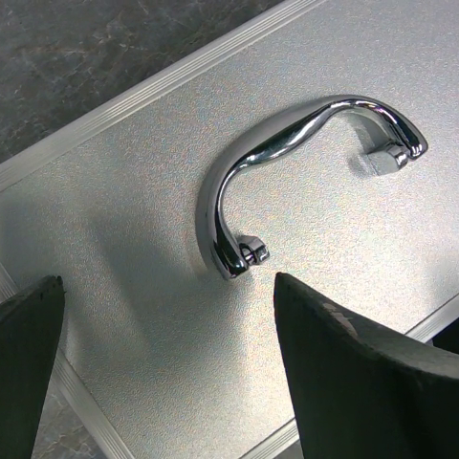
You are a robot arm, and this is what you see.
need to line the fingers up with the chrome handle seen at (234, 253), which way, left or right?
right
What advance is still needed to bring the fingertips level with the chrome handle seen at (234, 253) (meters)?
around 0.011 m
